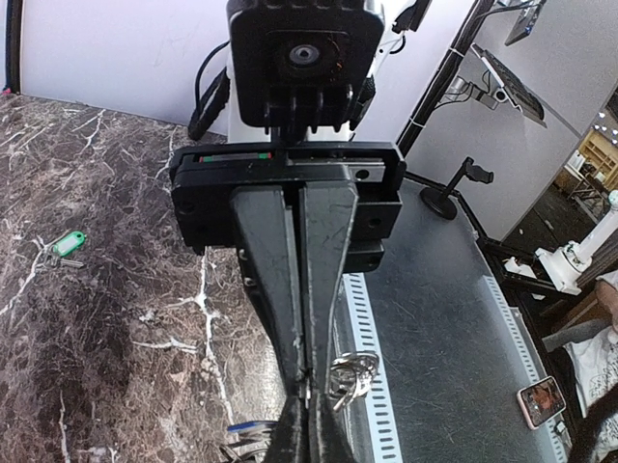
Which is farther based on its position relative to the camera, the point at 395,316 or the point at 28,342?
the point at 395,316

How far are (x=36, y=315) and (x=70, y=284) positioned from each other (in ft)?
0.195

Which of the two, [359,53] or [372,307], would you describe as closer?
[359,53]

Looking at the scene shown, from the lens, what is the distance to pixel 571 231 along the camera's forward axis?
380.3 cm

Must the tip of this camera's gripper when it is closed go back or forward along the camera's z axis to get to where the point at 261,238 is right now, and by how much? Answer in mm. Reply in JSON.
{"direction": "forward", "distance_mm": 19}

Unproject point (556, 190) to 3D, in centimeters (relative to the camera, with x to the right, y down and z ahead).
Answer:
(505.8, -84.4, 517.7)

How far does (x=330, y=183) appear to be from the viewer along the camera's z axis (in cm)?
11.8

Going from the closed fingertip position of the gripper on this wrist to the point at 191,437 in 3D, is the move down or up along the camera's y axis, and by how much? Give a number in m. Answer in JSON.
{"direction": "down", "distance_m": 0.141}

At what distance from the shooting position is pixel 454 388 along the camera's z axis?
1.342 ft

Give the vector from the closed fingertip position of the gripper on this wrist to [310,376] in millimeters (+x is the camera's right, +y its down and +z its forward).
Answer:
(0, -9, 6)

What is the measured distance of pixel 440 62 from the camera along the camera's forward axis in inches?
25.63

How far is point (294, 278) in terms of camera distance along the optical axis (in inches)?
4.25

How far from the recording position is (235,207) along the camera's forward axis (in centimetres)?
11.4

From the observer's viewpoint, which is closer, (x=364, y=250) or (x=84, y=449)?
(x=364, y=250)

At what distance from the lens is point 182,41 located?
59.3 centimetres

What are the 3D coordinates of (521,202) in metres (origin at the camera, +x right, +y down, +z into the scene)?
(0.959, -0.135, 1.218)

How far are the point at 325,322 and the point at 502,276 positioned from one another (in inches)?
28.38

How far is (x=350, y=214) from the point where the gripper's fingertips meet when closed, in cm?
6.6

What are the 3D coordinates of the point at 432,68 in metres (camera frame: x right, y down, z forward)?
(0.304, -0.381, 0.665)

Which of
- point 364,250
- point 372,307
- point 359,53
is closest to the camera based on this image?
point 359,53

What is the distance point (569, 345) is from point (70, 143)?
4.233ft

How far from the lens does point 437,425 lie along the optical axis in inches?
13.97

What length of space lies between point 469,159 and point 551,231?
3881 millimetres

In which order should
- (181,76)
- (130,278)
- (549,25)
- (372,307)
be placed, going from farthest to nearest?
(549,25), (181,76), (372,307), (130,278)

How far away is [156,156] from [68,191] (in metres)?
0.178

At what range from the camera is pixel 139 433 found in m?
0.245

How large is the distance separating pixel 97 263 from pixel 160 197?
159 mm
